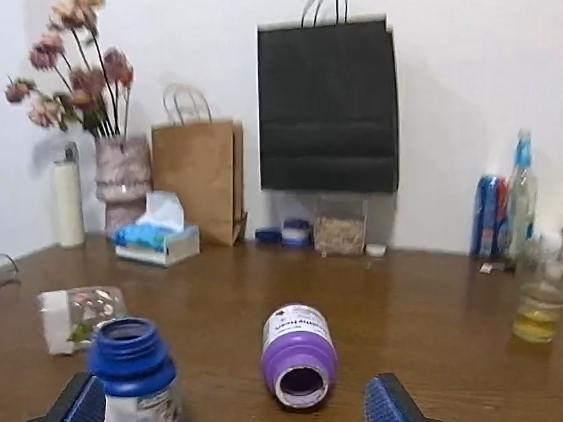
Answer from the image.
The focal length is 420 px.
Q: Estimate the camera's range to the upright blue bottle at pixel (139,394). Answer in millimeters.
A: Approx. 250 millimetres
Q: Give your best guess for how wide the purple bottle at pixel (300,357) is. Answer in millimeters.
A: Approx. 62 millimetres
